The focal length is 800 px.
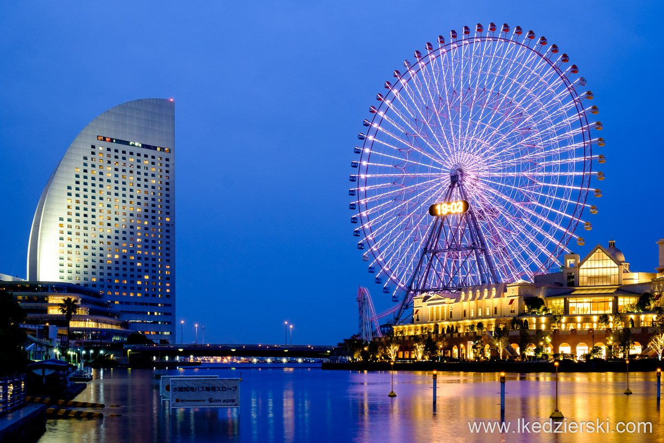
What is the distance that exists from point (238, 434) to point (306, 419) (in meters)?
8.53

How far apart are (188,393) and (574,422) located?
65.0ft

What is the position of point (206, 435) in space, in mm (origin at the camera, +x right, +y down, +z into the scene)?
(-5384, 9184, 34219)

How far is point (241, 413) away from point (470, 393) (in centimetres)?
2221

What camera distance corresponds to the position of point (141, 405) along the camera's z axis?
5172 centimetres

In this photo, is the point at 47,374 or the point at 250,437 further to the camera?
the point at 47,374

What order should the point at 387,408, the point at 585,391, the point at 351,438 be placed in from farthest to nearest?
the point at 585,391 > the point at 387,408 > the point at 351,438

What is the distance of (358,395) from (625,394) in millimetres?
20579

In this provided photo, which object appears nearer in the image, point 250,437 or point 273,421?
point 250,437

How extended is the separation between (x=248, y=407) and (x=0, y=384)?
20523mm

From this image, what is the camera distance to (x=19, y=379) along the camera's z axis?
39.5m

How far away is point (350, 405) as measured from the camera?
172 feet

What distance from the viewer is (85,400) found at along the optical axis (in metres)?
56.5

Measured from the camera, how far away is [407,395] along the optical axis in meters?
61.3

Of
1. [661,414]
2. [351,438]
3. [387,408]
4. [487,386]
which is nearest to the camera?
[351,438]

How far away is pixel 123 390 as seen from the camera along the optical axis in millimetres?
73875

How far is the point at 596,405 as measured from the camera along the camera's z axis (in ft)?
156

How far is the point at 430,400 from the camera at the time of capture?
54.3m

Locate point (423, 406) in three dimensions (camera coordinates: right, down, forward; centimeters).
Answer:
(561, 1139, 4906)

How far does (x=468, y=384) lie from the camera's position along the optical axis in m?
77.4

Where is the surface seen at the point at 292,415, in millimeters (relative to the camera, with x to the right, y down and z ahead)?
(-2259, 11128, 45812)

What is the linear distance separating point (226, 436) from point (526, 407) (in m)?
20.1

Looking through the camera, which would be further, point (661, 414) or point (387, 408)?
point (387, 408)
